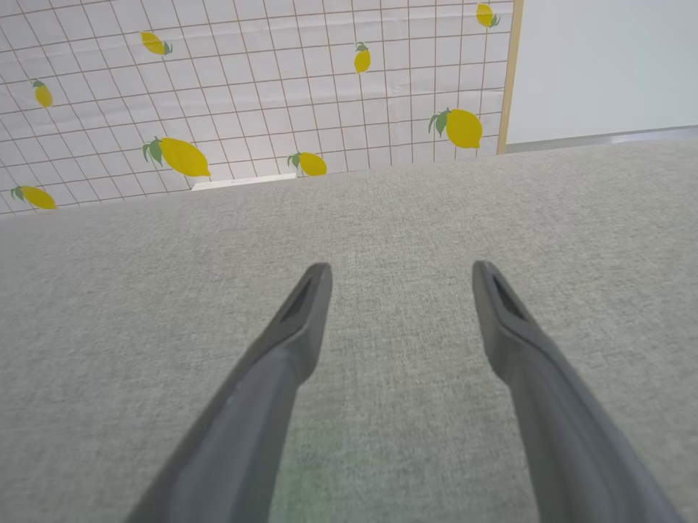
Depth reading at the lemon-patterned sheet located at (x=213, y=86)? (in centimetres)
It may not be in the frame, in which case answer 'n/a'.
Approximately 68.3 centimeters.
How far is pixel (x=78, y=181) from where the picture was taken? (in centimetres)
Approximately 79.8 centimeters.
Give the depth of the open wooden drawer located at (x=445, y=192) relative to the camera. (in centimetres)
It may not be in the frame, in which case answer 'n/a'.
n/a
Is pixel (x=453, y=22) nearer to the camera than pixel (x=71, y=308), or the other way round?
Pixel (x=71, y=308).
